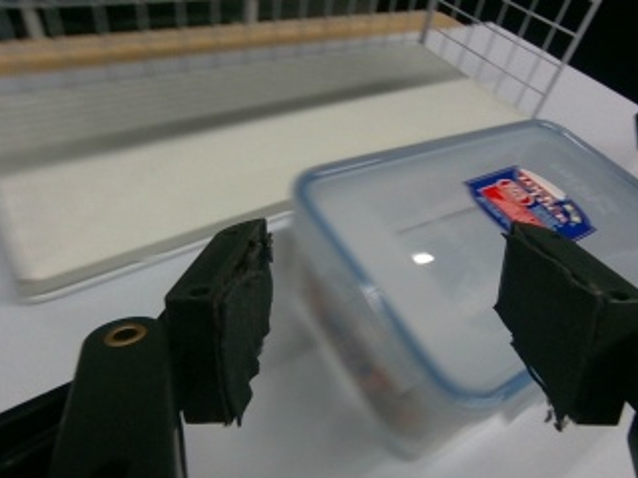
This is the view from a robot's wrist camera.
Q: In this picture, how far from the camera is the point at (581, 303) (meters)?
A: 0.072
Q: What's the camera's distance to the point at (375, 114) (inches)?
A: 13.5
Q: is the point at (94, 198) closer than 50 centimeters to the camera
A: yep
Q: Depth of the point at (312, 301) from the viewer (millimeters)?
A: 226
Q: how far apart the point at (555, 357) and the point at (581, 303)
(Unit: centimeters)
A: 1.3
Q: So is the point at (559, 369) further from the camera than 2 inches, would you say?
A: yep
